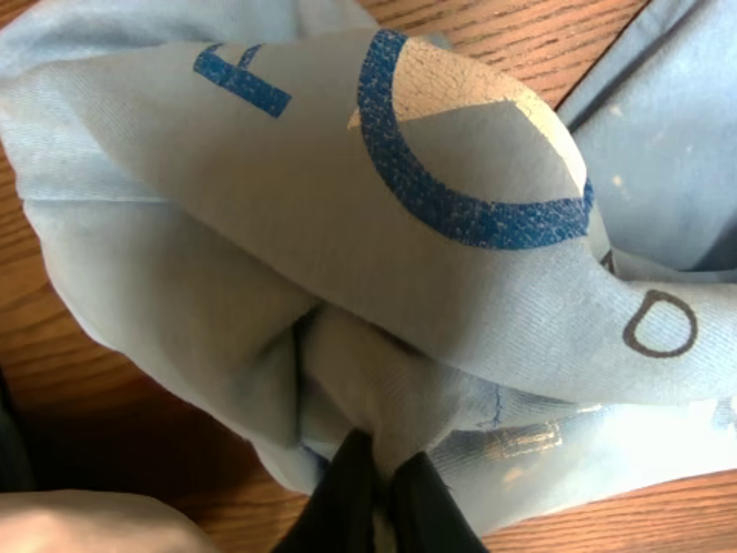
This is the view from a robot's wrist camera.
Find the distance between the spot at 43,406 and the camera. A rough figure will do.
about 225 mm
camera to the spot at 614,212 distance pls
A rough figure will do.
about 166 mm
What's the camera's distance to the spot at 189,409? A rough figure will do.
about 217 mm
